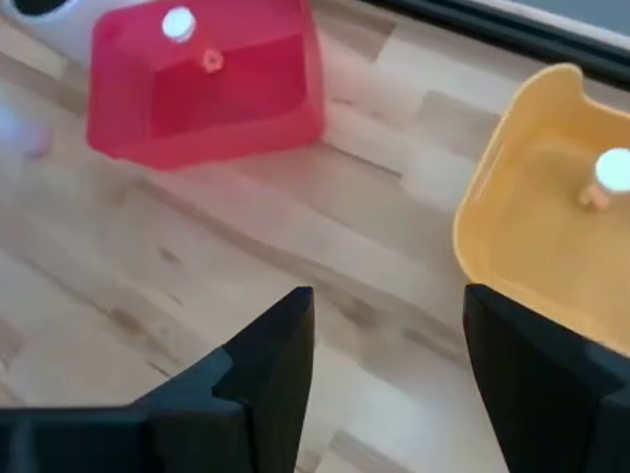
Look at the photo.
Operator: Please report the distance between the lens and point (x=497, y=306). Answer in cm. Format: JSON
Robot: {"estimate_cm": 8.8}
Operator: Please report the distance between the lens and point (x=390, y=44). Answer in cm. Format: JSON
Robot: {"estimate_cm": 38.2}
Operator: Please report the distance between the lens and point (x=354, y=320). Answer in cm. Format: JSON
Robot: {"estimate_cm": 34.5}
